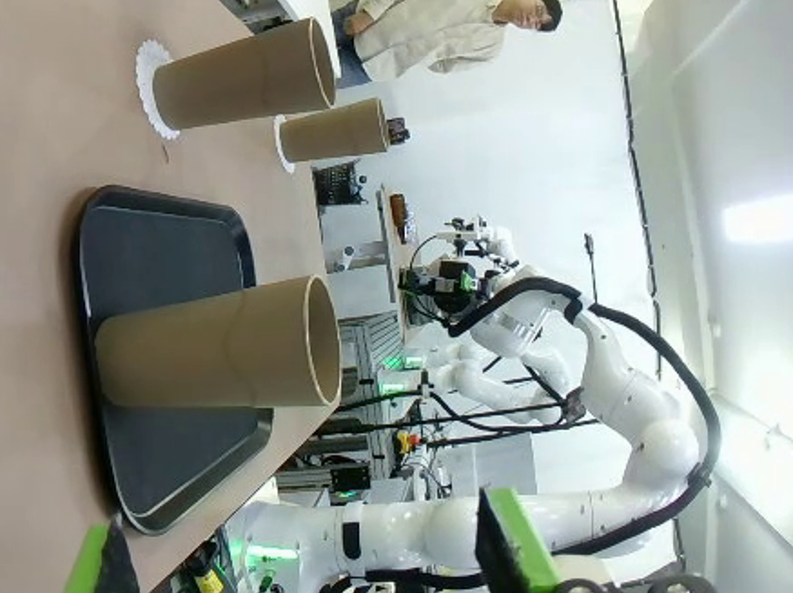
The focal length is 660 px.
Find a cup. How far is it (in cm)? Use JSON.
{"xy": [260, 345], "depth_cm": 38.3}
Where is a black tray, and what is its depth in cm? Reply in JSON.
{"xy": [147, 249], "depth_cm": 53.4}
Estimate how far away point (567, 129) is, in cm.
335.8
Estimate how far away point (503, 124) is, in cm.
343.5
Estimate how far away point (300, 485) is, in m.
2.52
